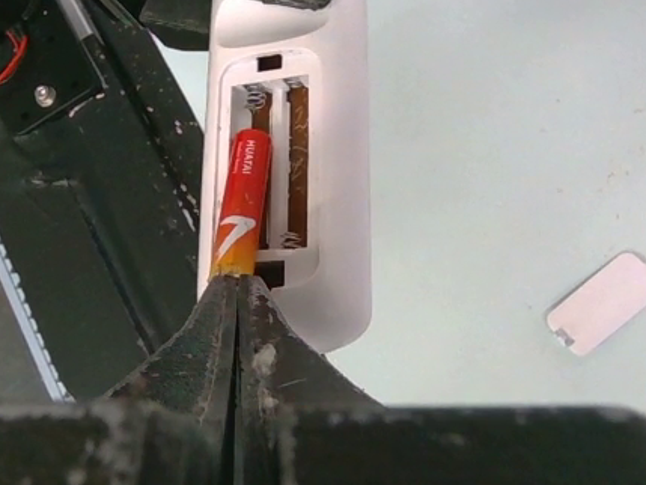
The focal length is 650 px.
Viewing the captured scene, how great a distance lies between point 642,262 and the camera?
1.200ft

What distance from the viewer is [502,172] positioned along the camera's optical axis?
38.1 centimetres

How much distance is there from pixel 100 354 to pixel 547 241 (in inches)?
10.44

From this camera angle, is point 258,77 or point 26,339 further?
point 26,339

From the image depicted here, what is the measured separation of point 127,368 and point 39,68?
8.19 inches

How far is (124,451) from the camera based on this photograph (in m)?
0.032

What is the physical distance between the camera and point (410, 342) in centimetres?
37.0

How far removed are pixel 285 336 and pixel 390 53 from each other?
1.068 feet

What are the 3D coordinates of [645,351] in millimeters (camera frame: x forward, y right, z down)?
(359, 164, 56)

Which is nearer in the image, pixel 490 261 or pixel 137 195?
pixel 490 261

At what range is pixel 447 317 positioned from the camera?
14.60 inches

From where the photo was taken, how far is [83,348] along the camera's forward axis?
38.2 centimetres

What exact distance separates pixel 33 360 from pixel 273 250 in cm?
29.4

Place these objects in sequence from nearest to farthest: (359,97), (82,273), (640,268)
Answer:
(359,97), (640,268), (82,273)

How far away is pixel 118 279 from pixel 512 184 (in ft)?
0.784

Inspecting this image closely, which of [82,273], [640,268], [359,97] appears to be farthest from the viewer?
[82,273]

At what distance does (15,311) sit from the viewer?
0.392 m

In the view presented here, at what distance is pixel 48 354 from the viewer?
383 millimetres

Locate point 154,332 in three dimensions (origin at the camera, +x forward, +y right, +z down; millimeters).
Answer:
(382, -102, 54)

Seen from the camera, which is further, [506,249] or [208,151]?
[506,249]

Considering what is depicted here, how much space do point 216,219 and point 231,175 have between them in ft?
0.039

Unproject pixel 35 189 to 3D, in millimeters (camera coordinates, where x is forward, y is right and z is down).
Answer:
(403, -189, -35)

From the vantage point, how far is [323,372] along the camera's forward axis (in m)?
0.090
